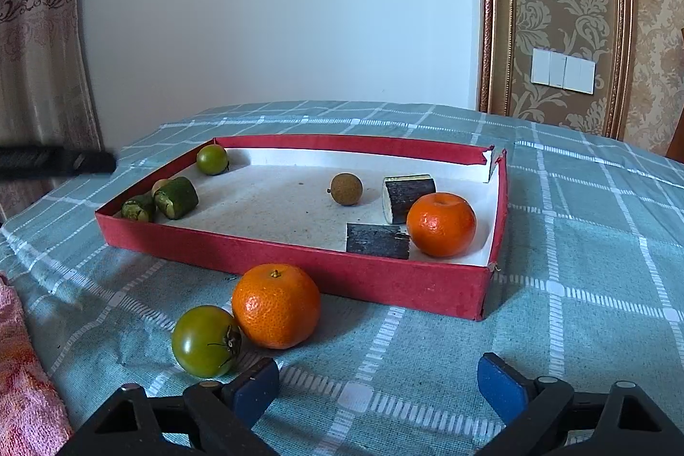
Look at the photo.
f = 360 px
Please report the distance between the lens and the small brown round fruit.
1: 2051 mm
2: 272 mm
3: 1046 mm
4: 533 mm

2

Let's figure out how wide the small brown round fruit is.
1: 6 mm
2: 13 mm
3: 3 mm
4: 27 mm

4

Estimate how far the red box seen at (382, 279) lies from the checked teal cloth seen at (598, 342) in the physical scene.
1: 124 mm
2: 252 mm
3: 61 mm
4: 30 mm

1

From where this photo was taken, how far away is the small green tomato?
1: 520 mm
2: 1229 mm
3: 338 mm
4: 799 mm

3

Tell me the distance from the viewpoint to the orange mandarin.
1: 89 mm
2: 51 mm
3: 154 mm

3

